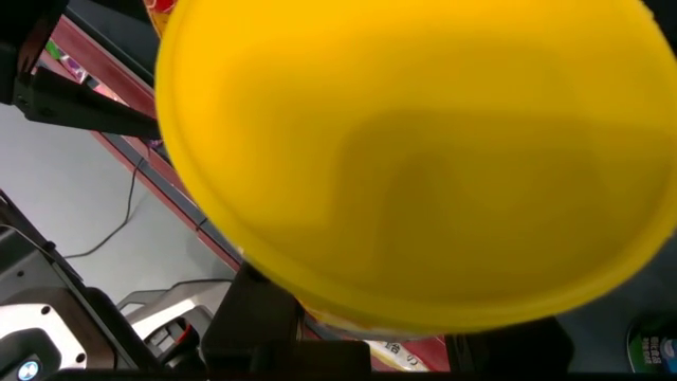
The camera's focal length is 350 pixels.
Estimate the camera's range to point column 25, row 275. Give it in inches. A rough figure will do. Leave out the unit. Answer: 14
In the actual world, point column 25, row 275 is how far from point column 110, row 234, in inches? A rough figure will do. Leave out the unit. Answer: 37
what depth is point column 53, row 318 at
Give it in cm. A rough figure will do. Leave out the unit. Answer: 33
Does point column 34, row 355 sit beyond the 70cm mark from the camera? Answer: No
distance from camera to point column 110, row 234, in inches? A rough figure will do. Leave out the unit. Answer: 46
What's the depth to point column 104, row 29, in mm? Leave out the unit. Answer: 342
